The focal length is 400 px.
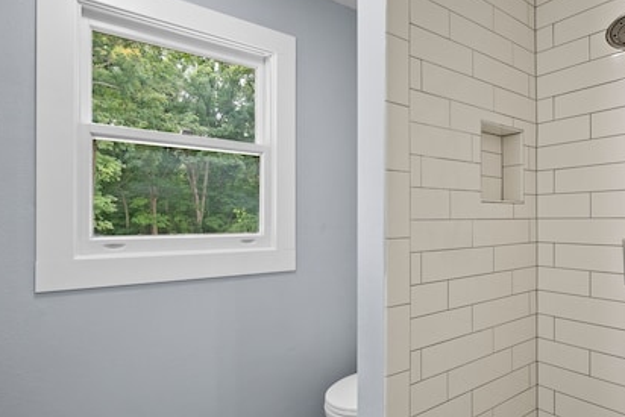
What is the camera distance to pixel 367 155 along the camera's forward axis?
108 centimetres

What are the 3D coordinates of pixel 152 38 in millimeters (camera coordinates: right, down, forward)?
(-658, -703, 1790)

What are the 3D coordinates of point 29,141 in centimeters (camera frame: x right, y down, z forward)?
(-96, -22, 147)

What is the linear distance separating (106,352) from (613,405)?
1788mm

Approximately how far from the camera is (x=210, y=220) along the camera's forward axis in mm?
1900

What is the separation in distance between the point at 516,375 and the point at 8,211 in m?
1.82

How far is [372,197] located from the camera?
1.06 m

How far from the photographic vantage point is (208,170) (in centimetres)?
191

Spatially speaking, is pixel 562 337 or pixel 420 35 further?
pixel 562 337

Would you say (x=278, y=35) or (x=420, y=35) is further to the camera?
(x=278, y=35)

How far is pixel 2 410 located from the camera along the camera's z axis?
138 cm

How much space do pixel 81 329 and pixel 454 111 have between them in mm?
1507

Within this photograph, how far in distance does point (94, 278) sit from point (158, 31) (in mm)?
1039

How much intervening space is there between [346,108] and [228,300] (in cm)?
119

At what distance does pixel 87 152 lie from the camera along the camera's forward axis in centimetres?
160

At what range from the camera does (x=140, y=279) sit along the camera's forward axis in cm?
164

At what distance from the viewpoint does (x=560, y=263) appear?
1362 mm

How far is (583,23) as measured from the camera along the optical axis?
4.34ft

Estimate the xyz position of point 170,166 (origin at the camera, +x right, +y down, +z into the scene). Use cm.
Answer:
(-60, -18, 182)

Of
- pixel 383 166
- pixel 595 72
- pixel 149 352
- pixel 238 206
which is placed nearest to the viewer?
pixel 383 166

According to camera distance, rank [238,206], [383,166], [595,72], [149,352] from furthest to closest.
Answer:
1. [238,206]
2. [149,352]
3. [595,72]
4. [383,166]

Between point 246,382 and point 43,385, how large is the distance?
0.78 meters

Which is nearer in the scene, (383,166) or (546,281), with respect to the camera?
(383,166)
